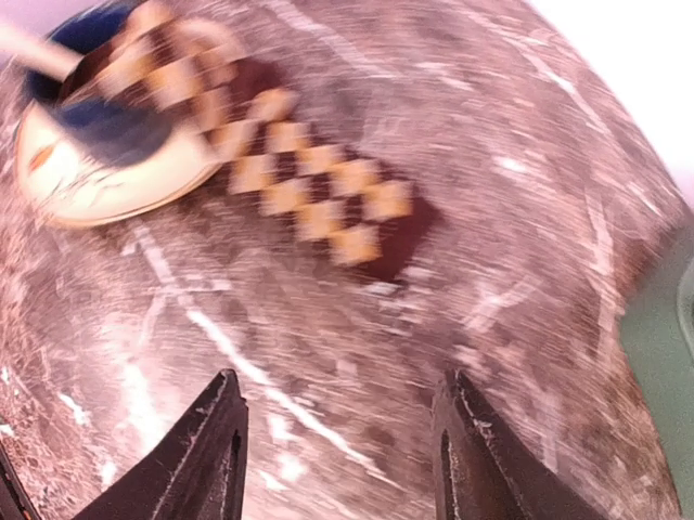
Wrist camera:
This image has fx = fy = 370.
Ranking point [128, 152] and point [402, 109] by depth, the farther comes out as point [402, 109].
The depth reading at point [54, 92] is seven inches.
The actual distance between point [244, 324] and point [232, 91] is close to six inches.
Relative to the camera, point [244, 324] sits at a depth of nine inches.
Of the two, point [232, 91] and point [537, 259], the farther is point [537, 259].
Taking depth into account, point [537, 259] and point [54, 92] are fourteen inches apart.
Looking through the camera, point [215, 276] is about nine inches away.
